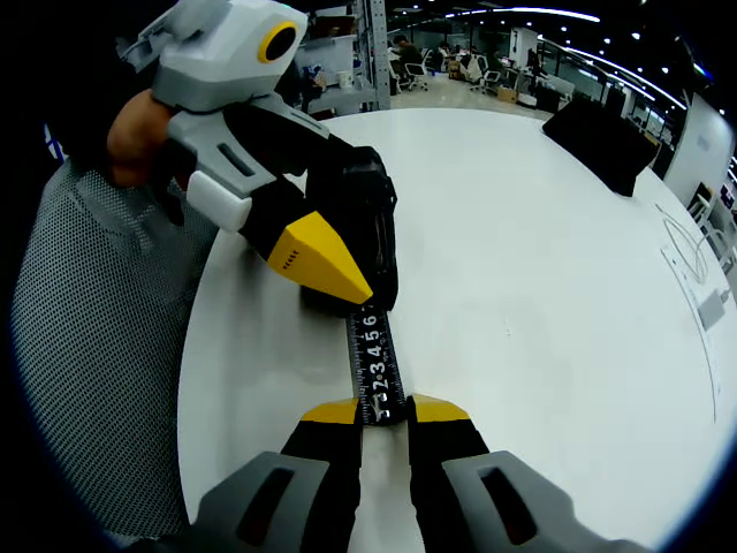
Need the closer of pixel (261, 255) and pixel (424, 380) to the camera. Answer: Closer: pixel (261, 255)
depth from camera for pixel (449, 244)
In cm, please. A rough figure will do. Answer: Somewhere near 19 cm.
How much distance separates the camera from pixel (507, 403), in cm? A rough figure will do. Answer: Maybe 12 cm.
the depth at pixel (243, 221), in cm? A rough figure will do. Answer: It's about 10 cm away.
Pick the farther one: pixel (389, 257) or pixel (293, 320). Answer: That's pixel (293, 320).
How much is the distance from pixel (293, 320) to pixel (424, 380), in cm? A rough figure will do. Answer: It's about 9 cm.
